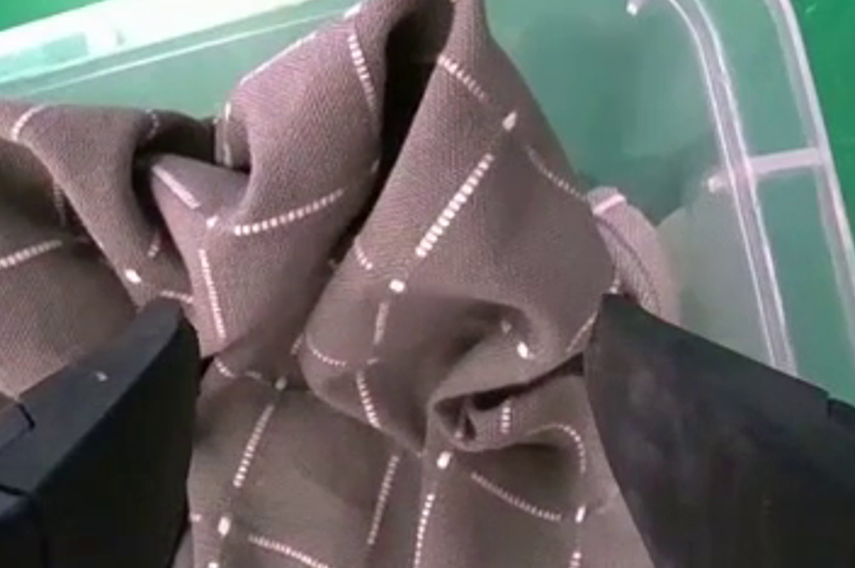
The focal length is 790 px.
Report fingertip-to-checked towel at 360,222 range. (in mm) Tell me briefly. That's about 33 mm.
